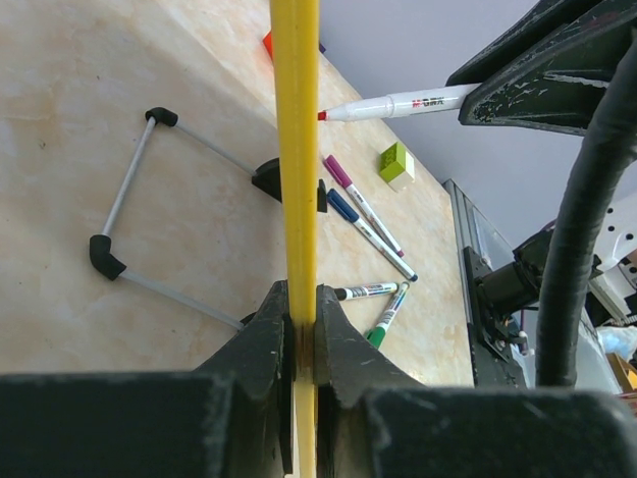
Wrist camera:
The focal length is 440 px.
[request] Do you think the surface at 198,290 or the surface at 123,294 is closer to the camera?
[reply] surface at 123,294
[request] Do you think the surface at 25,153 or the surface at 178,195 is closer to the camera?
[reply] surface at 25,153
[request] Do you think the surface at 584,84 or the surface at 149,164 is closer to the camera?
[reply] surface at 584,84
